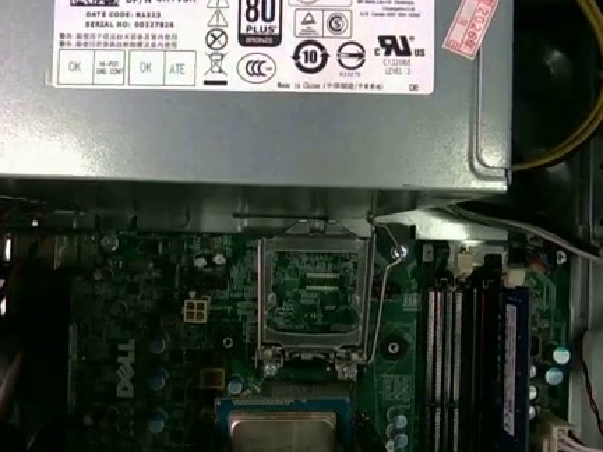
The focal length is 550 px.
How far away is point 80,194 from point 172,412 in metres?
0.135

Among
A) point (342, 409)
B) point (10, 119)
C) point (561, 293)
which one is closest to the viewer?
point (10, 119)

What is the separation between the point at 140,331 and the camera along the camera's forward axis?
248 millimetres

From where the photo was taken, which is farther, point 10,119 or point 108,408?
point 108,408

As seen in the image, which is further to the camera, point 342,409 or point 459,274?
point 459,274

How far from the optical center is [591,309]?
269mm

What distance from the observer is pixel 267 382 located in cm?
25.0

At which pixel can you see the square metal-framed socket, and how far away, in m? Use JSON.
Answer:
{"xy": [314, 296], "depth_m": 0.254}

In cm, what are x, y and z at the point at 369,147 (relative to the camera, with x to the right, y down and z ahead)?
(1.3, -1.6, 11.3)

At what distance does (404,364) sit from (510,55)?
172 mm

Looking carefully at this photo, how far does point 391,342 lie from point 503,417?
0.055m

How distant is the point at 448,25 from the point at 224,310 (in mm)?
170

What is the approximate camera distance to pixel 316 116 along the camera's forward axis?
113 millimetres

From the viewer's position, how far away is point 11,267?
210 mm

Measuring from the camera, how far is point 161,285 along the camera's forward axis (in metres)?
0.249

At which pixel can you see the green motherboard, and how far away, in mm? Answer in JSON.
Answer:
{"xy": [154, 318], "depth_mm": 248}

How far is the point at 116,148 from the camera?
0.358 feet

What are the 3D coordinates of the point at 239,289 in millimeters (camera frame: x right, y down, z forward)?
(-29, 29, 252)

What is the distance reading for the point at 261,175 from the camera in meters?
0.112
